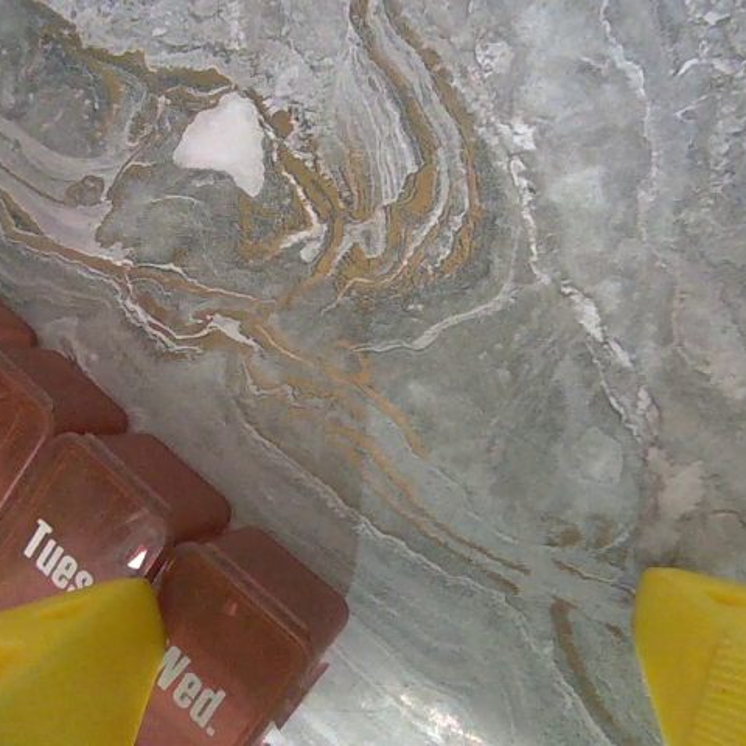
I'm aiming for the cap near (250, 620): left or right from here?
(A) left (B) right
A
